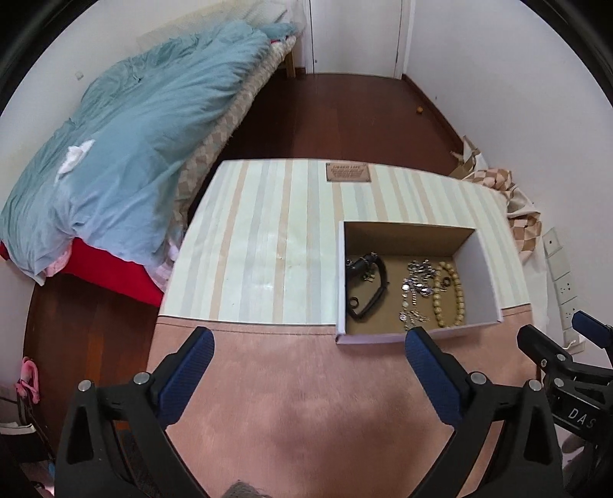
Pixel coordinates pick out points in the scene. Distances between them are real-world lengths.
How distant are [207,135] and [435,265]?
0.527 metres

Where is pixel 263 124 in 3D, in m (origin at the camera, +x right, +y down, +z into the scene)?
(-0.271, -0.826, 1.249)

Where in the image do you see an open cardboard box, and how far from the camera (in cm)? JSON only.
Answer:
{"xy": [483, 268], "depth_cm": 22.0}

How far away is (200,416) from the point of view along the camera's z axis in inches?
8.42

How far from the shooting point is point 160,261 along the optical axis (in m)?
0.358

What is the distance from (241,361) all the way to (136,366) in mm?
730

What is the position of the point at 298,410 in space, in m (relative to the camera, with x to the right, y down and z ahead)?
(-0.010, 0.165, 0.220)

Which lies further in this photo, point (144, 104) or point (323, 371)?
point (144, 104)

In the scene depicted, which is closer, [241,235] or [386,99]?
[241,235]

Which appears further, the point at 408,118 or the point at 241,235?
the point at 408,118

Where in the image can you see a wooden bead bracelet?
[458, 293]

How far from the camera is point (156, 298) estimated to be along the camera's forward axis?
0.484m

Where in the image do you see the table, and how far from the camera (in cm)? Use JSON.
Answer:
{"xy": [268, 245], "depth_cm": 31.9}

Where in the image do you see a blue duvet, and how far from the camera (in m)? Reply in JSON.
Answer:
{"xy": [127, 153], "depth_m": 0.259}

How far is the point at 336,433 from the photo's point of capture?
0.205 meters

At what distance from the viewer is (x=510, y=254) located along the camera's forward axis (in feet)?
0.958

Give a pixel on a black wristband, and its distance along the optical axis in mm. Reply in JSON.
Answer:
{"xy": [370, 285], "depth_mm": 283}

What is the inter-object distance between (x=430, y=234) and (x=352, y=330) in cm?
14.6

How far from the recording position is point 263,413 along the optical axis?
219 mm

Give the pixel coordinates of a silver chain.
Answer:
(416, 287)

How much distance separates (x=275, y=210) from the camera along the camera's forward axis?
0.347 m

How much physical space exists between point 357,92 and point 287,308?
186.9 cm

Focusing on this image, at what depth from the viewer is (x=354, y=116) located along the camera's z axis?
4.136 feet
